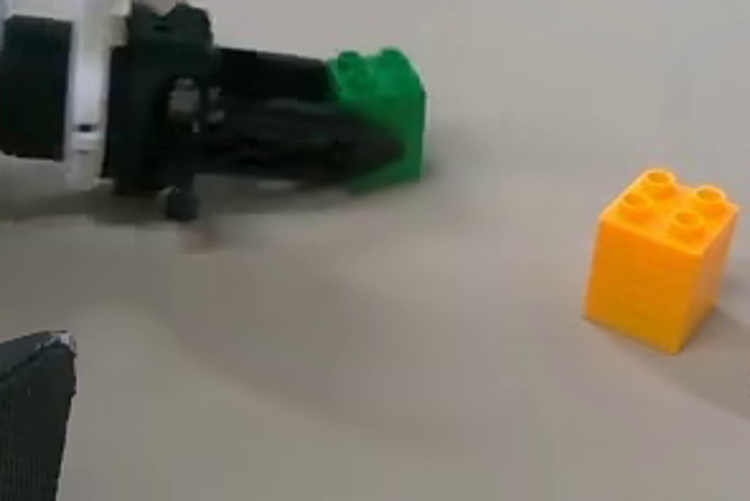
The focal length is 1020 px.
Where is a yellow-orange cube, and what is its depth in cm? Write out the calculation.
Pixel: (669, 230)
Edges: (633, 334), (683, 185)
Apparent span = √((683 − 633)² + (334 − 185)²) = 157 px
Real span ≈ 4.8 cm
Depth = focal length × real span ÷ apparent span = 1020 × 4.8 ÷ 157 = 31.2 cm
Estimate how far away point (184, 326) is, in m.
0.312
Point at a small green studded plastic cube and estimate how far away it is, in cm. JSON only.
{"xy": [380, 87], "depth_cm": 37.1}
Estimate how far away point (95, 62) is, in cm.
32.9
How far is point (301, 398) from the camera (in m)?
0.288
